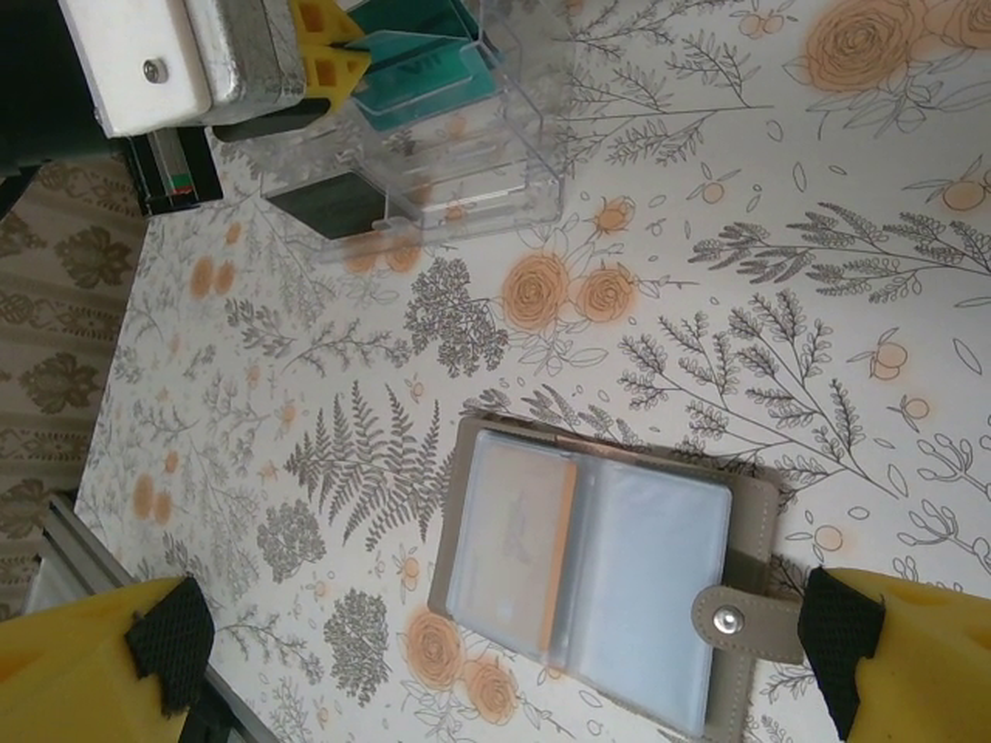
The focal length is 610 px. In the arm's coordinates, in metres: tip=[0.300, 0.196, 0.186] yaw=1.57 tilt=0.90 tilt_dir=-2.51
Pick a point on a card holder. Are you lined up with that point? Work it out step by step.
Card holder: pixel (600, 550)
Spot straight below the gripper: (770, 550)
Error right in the image: about -0.068 m
Error up in the image: about 0.000 m
Image right, in the arm's axes = (cos(yaw), sin(yaw)) = (cos(1.57), sin(1.57)) = (0.001, 1.000)
Image up, in the arm's axes = (-sin(yaw), cos(yaw)) = (-1.000, 0.001)
Move = error right * image right + error up * image up = -0.068 * (0.001, 1.000) + 0.000 * (-1.000, 0.001) = (0.000, -0.068) m
New position = tip + move = (0.300, 0.196) + (0.000, -0.068) = (0.300, 0.128) m
Distance to move = sqrt(0.000^2 + (-0.068)^2) = 0.068 m
Lined up (within 0.02 m)? 0.068 >= 0.02, so no
